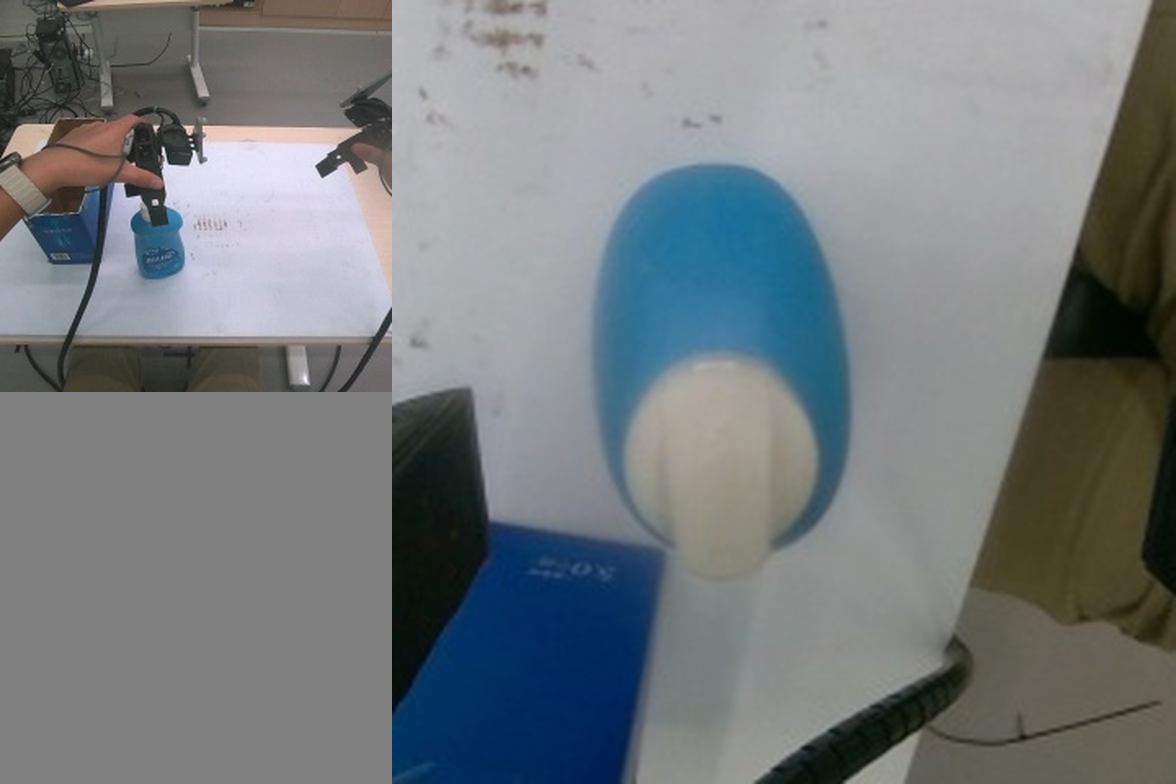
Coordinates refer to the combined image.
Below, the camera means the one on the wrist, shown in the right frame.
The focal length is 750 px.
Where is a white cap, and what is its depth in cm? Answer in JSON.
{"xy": [720, 466], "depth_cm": 11.6}
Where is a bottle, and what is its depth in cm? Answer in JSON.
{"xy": [720, 328], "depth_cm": 13.5}
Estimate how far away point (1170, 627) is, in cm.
46.5
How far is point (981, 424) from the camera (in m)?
0.321
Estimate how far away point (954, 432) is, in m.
0.322
